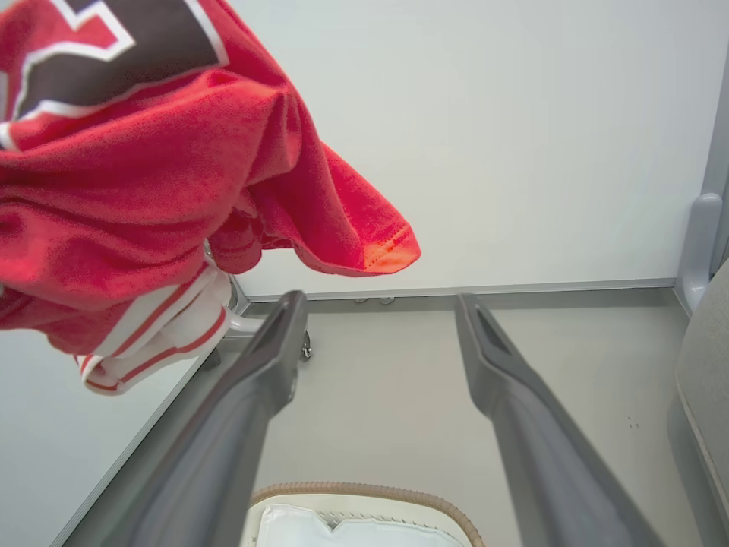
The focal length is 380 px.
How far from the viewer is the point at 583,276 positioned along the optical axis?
26.81 inches

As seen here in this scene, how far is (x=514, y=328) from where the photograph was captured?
74.2cm

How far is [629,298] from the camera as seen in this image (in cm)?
72.5

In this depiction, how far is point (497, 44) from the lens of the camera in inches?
20.30

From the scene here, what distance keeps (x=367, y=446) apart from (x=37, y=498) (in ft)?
1.59

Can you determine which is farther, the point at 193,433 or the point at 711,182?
the point at 711,182

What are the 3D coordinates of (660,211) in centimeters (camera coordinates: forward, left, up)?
(58.1, -47.3, 9.9)

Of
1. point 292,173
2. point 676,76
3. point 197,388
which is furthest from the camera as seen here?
point 197,388

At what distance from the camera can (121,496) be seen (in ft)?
2.17

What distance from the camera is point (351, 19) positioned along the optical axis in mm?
543

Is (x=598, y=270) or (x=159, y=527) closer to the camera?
(x=159, y=527)

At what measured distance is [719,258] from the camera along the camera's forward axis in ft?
1.91

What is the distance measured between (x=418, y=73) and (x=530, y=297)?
0.52 m

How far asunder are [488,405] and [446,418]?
1.929 feet

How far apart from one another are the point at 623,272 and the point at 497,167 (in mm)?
301

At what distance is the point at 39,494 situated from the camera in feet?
1.68

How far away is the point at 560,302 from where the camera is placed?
0.77 m

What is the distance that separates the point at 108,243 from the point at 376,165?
59.8cm

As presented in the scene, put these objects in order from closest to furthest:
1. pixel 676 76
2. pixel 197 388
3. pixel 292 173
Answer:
pixel 292 173, pixel 676 76, pixel 197 388

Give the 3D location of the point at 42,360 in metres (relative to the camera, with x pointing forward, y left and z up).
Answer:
(0.530, 0.470, -0.127)

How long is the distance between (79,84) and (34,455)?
65.5cm

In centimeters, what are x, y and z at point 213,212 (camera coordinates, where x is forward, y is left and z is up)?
(11.1, 4.5, 1.8)

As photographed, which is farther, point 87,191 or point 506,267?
point 506,267
